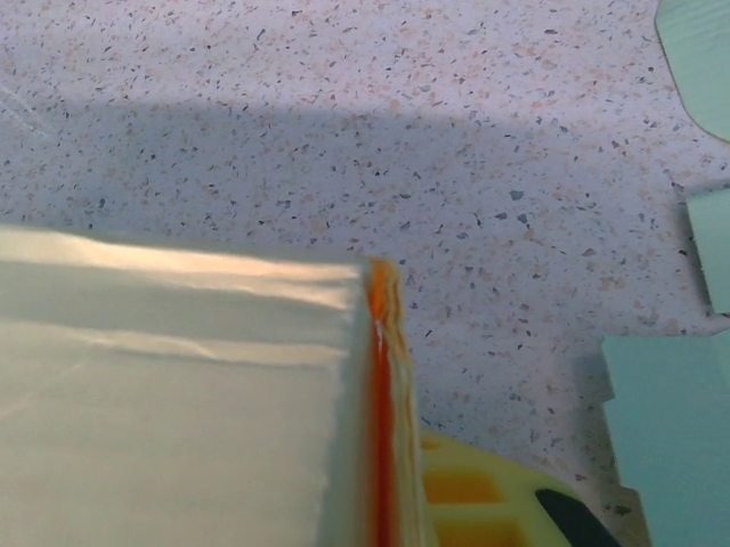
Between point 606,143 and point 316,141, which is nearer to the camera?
point 606,143

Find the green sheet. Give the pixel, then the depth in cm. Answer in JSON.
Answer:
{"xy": [673, 421], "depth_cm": 11.5}

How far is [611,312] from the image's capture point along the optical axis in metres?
0.131

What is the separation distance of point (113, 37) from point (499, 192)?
21.2cm

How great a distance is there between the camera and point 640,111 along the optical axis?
148mm

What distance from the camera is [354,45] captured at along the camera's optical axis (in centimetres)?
18.7

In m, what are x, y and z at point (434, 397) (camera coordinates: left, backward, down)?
(-0.020, -0.135, 0.036)

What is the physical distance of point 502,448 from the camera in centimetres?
12.6

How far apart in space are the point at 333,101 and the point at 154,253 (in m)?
0.095

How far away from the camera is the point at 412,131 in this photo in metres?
0.166

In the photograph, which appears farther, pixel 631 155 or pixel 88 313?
pixel 88 313

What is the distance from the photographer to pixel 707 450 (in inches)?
4.40

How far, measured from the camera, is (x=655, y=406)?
0.382ft

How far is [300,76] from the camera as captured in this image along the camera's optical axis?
0.617ft

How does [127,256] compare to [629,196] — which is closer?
[629,196]

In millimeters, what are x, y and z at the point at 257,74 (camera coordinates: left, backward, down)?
(48, -194, -89)

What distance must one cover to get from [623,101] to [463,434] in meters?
0.123

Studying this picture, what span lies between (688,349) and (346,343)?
0.097 m
